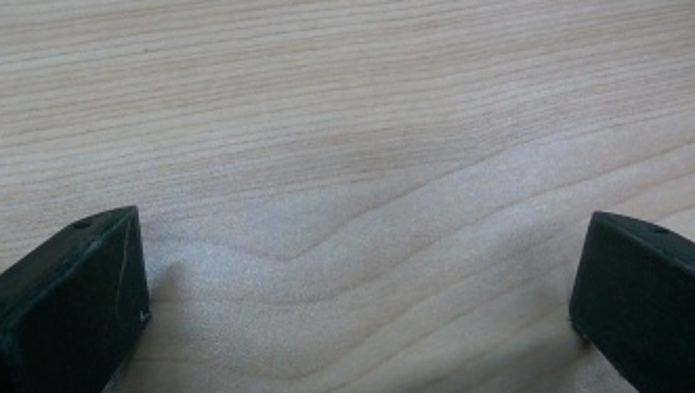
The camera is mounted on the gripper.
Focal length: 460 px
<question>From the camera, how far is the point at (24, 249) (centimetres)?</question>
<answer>10.1</answer>
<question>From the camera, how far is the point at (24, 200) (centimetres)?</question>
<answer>10.7</answer>
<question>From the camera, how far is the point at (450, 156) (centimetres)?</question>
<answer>11.9</answer>
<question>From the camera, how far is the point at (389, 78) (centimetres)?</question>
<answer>12.9</answer>
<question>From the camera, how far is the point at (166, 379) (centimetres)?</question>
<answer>9.1</answer>
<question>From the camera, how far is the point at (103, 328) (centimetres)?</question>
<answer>7.1</answer>
